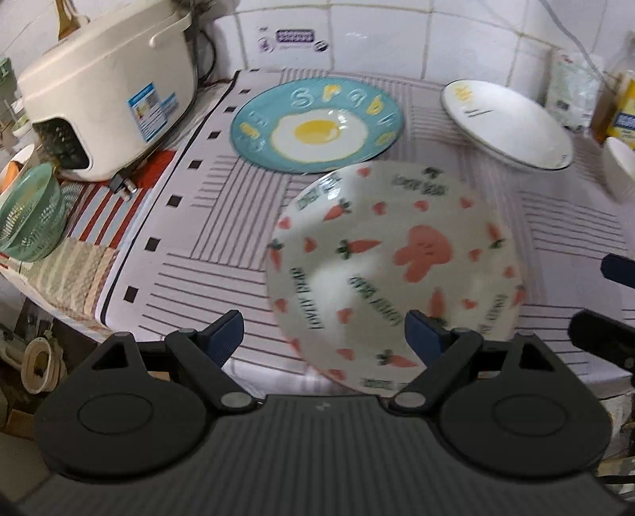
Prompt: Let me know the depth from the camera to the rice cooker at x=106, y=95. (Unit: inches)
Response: Seen from the camera, the rice cooker at x=106, y=95 lies at a depth of 9.1 inches.

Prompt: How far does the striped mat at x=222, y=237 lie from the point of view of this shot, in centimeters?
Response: The estimated depth of the striped mat at x=222, y=237 from the camera is 26.6 centimeters.

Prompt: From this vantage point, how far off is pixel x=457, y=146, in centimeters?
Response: The distance from the camera to pixel x=457, y=146 is 31.6 centimeters.

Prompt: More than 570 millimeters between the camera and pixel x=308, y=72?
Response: no

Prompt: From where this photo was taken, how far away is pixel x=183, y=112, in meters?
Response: From the lens, pixel x=183, y=112 is about 0.367 meters away.

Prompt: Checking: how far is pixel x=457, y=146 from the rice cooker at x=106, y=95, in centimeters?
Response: A straight line from pixel x=457, y=146 to the rice cooker at x=106, y=95 would be 41.0 centimeters long.

